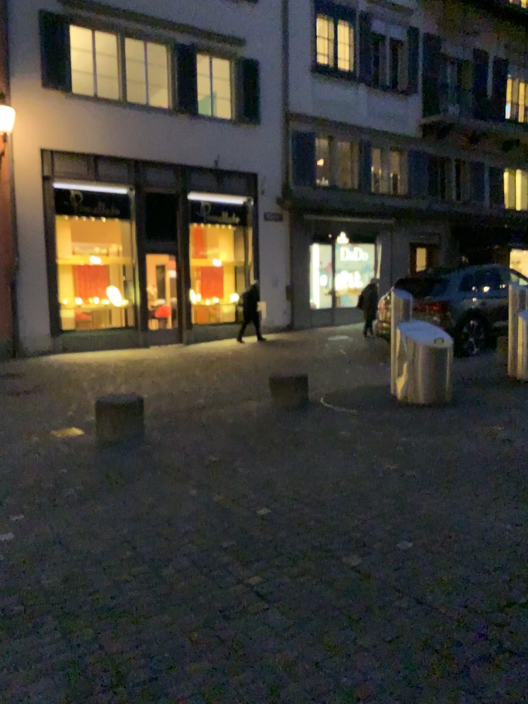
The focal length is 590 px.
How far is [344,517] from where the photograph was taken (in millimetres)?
3508

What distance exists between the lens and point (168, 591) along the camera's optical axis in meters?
2.71

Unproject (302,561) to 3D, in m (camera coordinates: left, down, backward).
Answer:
(-0.20, 1.09, -2.96)

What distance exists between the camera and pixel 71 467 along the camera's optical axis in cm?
479

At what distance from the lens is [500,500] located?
141 inches

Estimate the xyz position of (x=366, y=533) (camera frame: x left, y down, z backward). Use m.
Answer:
(-0.57, 1.04, -3.25)

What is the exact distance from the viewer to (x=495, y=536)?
3094 mm

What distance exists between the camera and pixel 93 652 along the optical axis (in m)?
2.26

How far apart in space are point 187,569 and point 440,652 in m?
1.27

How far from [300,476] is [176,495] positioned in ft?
3.02

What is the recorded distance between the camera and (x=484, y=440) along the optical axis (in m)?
4.96

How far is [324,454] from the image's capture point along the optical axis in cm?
486

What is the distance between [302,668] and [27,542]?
75.8 inches

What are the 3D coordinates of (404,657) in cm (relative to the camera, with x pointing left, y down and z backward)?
(-52, 115, -216)

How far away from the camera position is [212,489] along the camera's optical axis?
4.15m

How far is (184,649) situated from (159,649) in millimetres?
97
